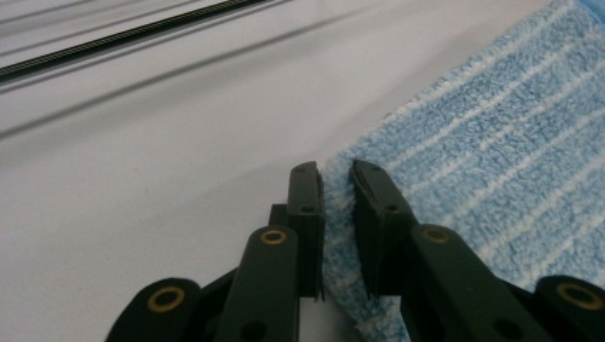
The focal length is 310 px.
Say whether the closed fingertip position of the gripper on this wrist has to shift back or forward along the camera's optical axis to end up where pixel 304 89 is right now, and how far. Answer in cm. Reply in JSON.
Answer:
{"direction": "forward", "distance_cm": 2.4}

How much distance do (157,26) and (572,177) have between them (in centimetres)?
17.2

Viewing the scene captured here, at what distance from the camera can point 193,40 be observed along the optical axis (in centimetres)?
14.2

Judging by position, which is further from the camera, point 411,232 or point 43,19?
point 43,19

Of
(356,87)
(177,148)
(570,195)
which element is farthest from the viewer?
(356,87)

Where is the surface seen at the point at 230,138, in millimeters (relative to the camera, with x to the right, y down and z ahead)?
(-29, -13, 123)

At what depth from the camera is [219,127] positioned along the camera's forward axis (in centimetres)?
12.5

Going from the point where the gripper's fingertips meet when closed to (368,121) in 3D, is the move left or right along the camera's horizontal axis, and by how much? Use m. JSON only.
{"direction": "right", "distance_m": 0.019}

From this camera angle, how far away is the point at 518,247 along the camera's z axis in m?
0.086

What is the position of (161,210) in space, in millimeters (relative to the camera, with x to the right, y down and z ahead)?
(-50, 14, 109)

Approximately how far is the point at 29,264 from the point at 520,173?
0.512ft

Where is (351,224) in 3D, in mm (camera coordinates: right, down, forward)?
(14, 16, 91)

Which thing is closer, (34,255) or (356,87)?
(34,255)

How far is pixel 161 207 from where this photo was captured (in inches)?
4.31

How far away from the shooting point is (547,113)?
101 mm

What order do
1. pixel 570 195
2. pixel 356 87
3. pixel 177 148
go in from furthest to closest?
1. pixel 356 87
2. pixel 177 148
3. pixel 570 195

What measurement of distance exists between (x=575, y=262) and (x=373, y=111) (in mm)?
86

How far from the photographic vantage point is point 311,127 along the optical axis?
13.0cm

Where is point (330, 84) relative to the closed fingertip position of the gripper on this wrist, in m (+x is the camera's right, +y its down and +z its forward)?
(0.003, -0.047, 0.027)

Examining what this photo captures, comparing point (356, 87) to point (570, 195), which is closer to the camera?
point (570, 195)

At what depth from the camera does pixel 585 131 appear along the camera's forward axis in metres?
0.100

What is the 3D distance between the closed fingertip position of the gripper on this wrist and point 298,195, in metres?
0.034

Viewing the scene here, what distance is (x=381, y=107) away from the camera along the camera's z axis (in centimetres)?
13.8

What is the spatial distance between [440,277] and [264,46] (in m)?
0.127

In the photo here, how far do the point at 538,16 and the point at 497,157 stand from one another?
58 mm

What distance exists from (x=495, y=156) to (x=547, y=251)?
0.030 meters

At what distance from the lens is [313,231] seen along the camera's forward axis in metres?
0.073
